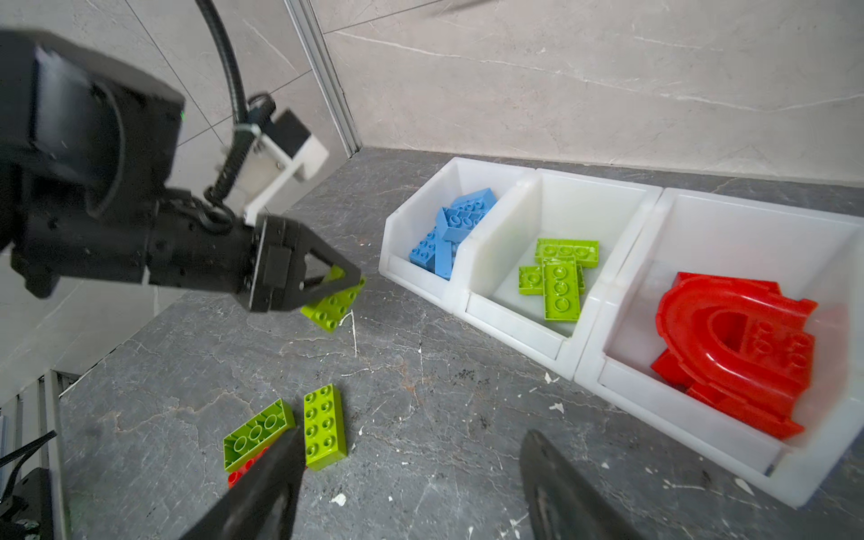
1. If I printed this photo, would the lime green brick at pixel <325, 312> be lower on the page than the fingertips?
No.
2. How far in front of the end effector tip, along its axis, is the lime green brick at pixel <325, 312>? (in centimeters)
~17.6 centimetres.
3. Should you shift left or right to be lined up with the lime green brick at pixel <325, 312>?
Left.
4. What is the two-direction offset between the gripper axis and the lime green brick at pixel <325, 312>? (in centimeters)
7.9 centimetres to the left; 7.3 centimetres down.
